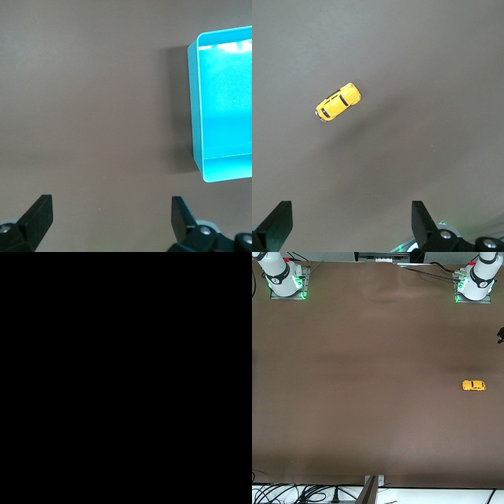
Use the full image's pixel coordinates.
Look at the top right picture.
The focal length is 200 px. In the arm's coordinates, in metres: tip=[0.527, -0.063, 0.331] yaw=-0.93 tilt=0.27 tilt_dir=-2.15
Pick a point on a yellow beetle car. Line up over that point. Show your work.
Yellow beetle car: at (338, 102)
Where the gripper would land: (347, 108)
Error right in the picture ≈ -0.020 m
Error up in the picture ≈ 0.020 m
Picture right, in the arm's axes = (cos(yaw), sin(yaw)) = (cos(-0.93), sin(-0.93)) = (0.598, -0.802)
Picture up, in the arm's axes = (-sin(yaw), cos(yaw)) = (0.802, 0.598)
Move = error right × picture right + error up × picture up = -0.020 × (0.598, -0.802) + 0.020 × (0.802, 0.598) = (0.004, 0.028) m
Goal = tip + move = (0.527, -0.063) + (0.004, 0.028) = (0.531, -0.035) m
Distance to move = √(0.004² + 0.028²) = 0.028 m
Lined up already (within 0.02 m)? 0.028 ≥ 0.02, so no
